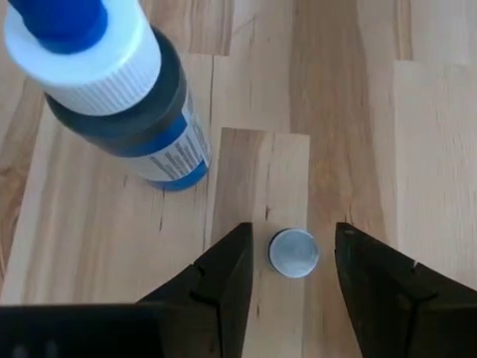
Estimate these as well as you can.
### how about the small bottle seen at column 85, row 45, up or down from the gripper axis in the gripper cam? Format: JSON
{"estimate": "up"}

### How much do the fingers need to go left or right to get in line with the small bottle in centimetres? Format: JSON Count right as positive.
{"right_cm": -4.3}

